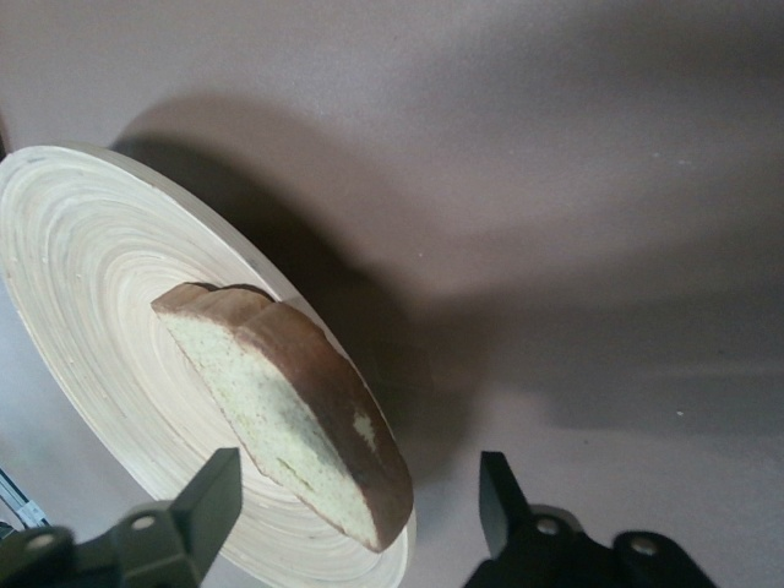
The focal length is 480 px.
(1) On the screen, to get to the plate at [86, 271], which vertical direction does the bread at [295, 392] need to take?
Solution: up
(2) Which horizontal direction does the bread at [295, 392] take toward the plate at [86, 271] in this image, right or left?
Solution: left
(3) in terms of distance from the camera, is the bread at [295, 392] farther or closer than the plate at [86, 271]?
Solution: closer
